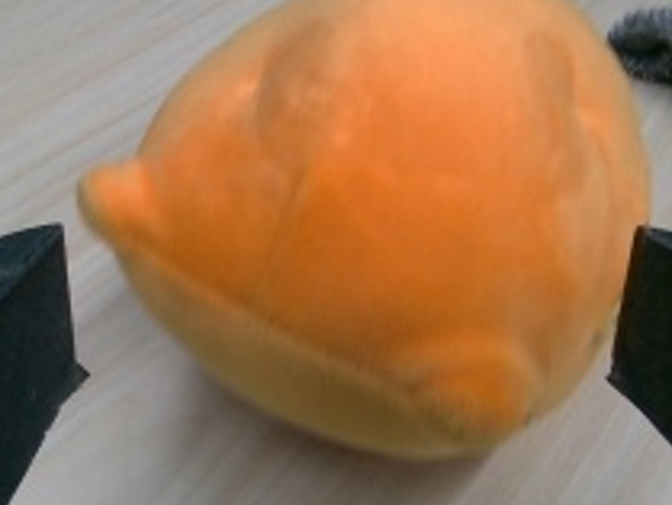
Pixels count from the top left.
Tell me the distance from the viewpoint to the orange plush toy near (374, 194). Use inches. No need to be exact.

Close to 4 in.

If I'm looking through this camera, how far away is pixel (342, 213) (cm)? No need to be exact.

The camera is 10 cm from pixel (342, 213).

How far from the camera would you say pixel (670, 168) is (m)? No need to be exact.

0.28 m or so.

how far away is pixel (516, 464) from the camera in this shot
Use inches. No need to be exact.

Around 8 in.

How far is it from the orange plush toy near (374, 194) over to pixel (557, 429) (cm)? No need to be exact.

Just about 14 cm.

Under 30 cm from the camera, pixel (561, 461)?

yep

